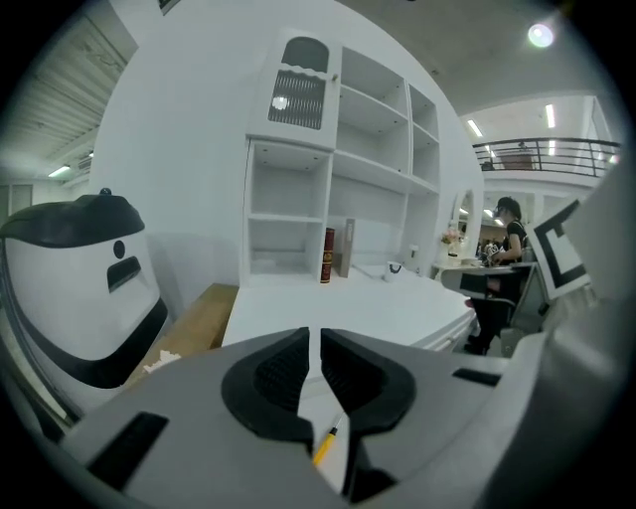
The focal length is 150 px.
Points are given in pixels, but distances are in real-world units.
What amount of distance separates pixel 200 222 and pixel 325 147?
0.661 meters

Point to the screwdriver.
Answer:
(326, 443)

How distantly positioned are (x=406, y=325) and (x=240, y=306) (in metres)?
0.480

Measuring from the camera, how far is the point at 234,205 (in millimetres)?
654

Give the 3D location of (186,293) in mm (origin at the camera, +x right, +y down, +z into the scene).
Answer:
(-732, 222, 675)

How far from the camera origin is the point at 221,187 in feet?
2.015

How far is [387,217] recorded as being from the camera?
931mm

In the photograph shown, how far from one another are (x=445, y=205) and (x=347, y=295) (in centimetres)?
137.8

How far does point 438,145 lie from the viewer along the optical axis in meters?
0.639

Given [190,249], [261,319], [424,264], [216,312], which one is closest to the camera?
[261,319]

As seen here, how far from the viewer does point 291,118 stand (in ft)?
1.315

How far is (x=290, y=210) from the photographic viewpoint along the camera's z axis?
0.734 meters

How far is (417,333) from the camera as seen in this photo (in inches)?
13.03

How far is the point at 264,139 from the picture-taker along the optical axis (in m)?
0.407

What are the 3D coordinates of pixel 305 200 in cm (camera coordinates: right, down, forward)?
(-5.5, -27.8, 74.1)

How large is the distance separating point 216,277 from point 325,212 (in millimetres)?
658

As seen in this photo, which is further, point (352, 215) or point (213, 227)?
point (352, 215)

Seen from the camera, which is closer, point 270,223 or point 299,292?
point 299,292
